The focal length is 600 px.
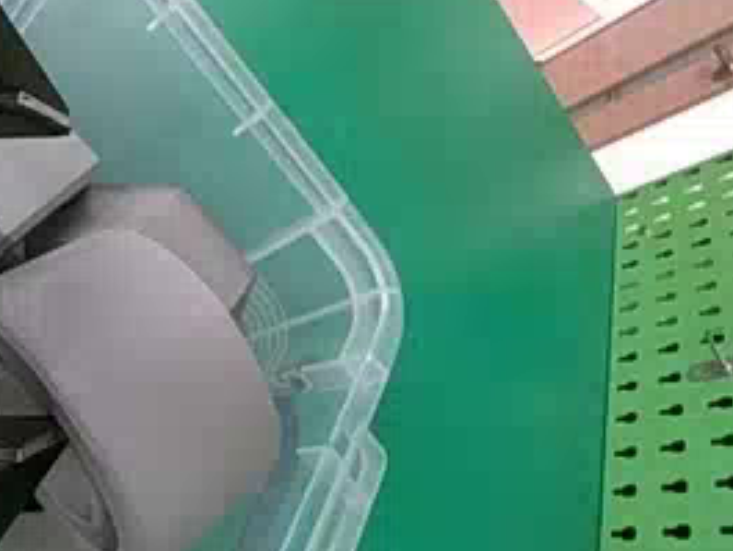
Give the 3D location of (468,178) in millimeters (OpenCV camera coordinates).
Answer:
(114, -109, 682)

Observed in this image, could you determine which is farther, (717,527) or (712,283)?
(712,283)

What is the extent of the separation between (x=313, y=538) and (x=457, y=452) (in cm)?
33.0

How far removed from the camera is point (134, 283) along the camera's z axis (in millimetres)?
155

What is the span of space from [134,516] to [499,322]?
0.52 metres

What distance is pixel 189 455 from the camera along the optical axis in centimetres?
14.8

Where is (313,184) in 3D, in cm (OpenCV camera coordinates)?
(-2.1, -3.6, 23.6)

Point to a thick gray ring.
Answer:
[181,383]

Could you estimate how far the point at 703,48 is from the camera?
1623 mm

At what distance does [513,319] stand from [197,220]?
0.47m

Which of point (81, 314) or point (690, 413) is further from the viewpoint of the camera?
point (690, 413)

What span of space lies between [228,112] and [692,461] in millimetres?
616

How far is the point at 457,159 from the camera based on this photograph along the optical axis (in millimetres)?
678

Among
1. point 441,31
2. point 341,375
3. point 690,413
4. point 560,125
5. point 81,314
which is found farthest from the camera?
point 560,125

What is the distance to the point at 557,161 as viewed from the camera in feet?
3.03

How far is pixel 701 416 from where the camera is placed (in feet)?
2.18

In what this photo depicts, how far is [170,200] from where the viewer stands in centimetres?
23.0

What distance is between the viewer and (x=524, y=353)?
0.64 metres
